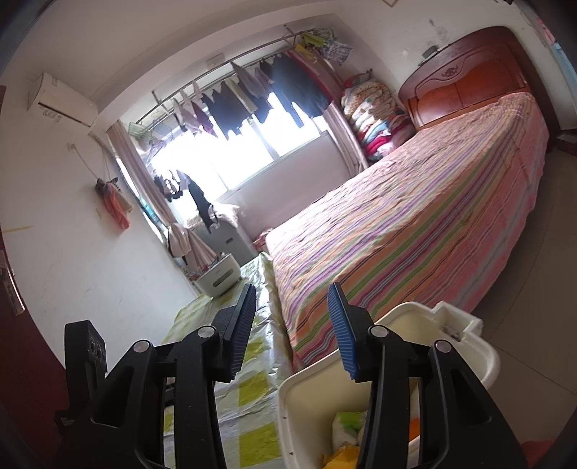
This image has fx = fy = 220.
Measured from the camera, the spot at pixel (259, 116) sits behind the spot at pixel (329, 251) by 1705 millimetres.
The spot at pixel (229, 285) appears at a camera distance of 907 millimetres.
The range from the camera to the spot at pixel (228, 235) is 2289 millimetres.
The image puts the spot at pixel (359, 380) at a depth of 62 millimetres.
In camera coordinates, the spot at pixel (355, 192) has a depth of 1102 millimetres.
Straight-line distance, the spot at pixel (228, 235) to the spot at pixel (355, 192): 1558 millimetres.
